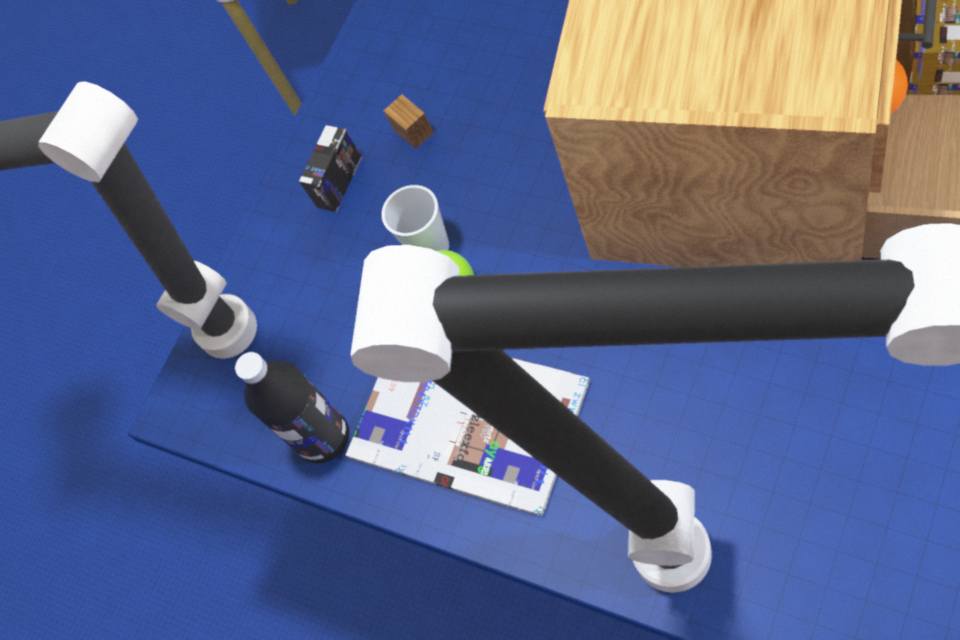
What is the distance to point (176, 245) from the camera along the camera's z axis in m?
1.260

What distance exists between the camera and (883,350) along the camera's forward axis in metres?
1.301

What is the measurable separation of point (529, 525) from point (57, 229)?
165.1cm

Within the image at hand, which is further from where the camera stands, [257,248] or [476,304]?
[257,248]

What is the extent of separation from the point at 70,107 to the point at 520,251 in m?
0.616

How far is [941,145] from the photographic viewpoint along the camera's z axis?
54.00 inches

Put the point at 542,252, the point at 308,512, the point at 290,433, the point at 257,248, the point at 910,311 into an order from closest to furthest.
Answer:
the point at 910,311
the point at 290,433
the point at 542,252
the point at 257,248
the point at 308,512

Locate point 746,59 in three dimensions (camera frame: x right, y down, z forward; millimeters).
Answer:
(261, -255, 1145)

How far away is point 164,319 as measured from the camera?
239.6 cm

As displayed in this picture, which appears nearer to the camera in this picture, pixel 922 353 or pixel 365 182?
pixel 922 353

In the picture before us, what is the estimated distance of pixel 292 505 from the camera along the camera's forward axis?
2149 mm

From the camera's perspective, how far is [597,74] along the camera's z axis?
118.0 cm

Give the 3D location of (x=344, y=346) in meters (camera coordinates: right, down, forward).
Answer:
(-0.170, 0.033, 1.467)

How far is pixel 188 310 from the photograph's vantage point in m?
1.388

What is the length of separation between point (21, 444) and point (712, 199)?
5.409 ft

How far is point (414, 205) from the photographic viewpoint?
1461 mm

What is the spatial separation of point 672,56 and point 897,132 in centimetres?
38.1
